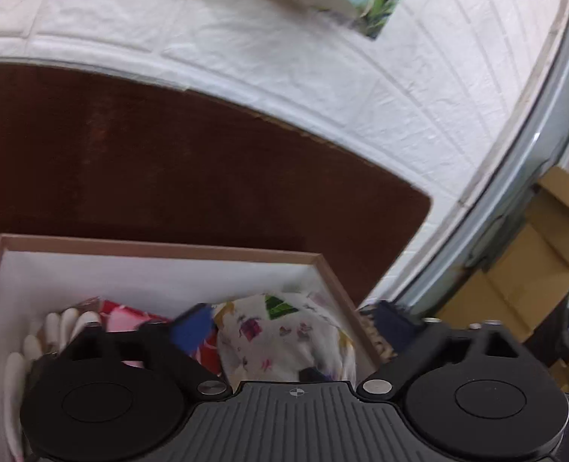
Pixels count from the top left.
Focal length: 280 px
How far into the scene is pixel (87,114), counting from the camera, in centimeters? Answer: 12.8 cm
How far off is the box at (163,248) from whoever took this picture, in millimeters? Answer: 203 mm
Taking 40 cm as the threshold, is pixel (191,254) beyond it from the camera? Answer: no
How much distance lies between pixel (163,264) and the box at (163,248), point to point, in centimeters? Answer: 1.5 cm
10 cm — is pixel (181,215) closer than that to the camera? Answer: no
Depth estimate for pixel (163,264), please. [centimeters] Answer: 21.0 cm
